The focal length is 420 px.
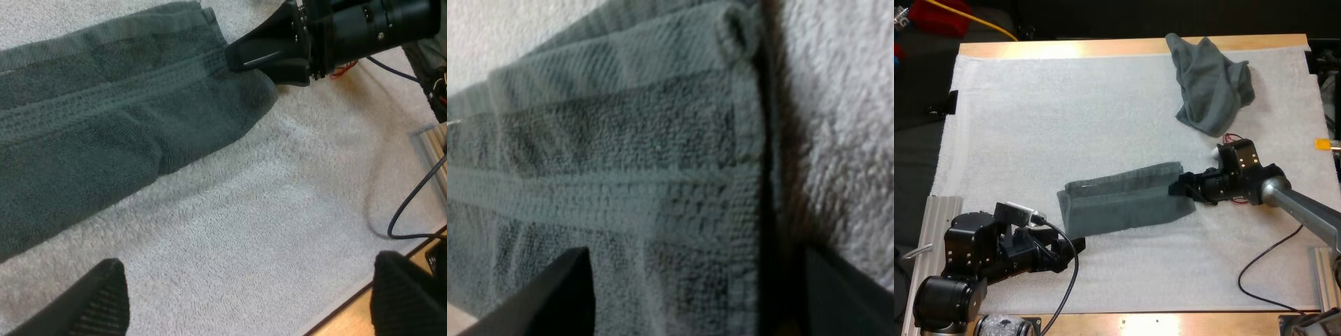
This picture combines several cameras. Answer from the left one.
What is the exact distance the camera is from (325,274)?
41.6cm

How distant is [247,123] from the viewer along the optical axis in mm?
410

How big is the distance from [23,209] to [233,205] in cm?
17.0

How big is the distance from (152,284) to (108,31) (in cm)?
21.6

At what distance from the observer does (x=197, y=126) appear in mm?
383

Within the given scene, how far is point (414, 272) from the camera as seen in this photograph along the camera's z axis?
0.283 feet

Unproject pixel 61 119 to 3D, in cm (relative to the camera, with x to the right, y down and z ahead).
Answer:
(-12.8, -4.2, 32.0)

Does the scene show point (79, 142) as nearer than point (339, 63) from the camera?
Yes

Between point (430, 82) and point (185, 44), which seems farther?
point (430, 82)

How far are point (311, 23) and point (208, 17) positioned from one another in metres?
0.15

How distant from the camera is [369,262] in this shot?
454 millimetres

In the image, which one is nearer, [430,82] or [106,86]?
[106,86]

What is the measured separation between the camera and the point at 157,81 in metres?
0.38

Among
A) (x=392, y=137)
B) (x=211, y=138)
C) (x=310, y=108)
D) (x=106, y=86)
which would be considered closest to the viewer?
(x=106, y=86)

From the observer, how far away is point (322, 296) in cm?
40.5

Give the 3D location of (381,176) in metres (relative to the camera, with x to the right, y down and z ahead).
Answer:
(0.177, 0.001, 0.512)

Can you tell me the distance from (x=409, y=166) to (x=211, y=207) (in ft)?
1.02

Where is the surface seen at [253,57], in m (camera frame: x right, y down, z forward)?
(0.017, -0.099, 0.356)

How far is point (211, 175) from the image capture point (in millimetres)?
377

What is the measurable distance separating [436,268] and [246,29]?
349 millimetres

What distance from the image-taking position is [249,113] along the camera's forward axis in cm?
40.9

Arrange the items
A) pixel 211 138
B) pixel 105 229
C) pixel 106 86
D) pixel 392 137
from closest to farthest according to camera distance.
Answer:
pixel 105 229 → pixel 106 86 → pixel 211 138 → pixel 392 137

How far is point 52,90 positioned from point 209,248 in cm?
17.4
